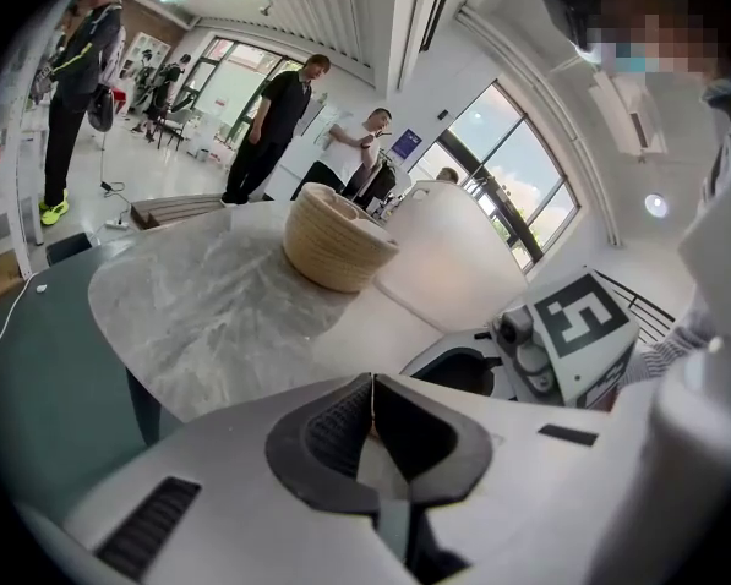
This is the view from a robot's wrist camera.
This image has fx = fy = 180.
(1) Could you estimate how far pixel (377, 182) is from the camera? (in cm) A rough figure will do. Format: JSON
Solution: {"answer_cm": 253}
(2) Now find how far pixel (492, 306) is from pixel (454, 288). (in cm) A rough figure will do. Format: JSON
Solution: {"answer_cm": 13}
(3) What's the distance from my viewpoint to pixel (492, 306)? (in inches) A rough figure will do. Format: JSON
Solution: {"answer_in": 15}
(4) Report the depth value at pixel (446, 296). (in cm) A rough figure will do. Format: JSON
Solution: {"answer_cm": 37}
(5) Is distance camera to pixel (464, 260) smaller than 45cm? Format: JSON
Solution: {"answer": true}
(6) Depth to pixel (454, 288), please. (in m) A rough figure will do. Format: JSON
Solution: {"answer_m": 0.36}
